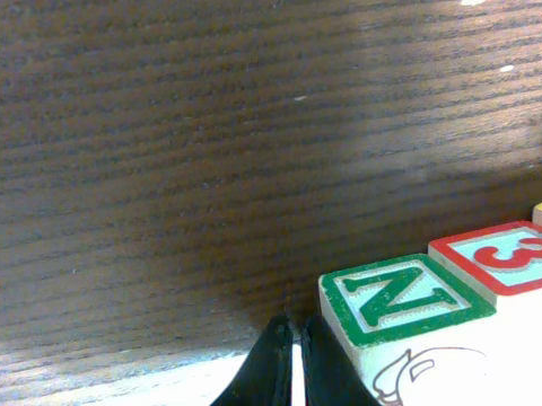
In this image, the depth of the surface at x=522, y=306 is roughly 0.069m.
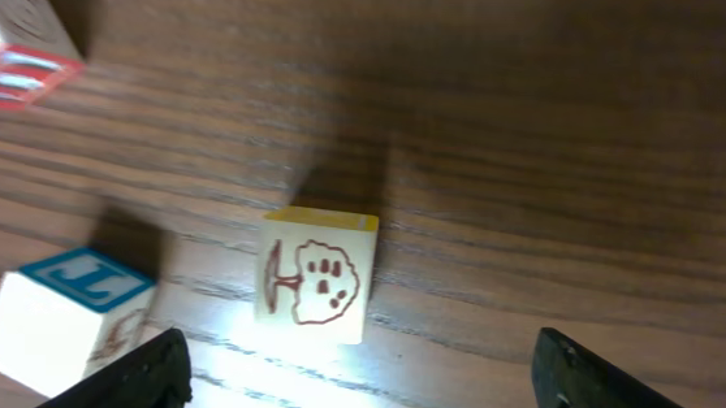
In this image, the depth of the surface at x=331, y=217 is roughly 0.121m.
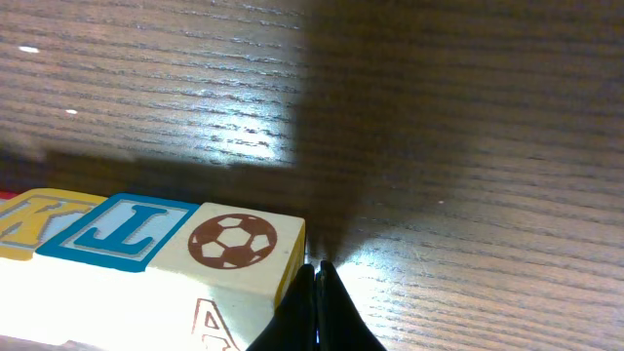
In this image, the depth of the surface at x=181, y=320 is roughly 0.075m.
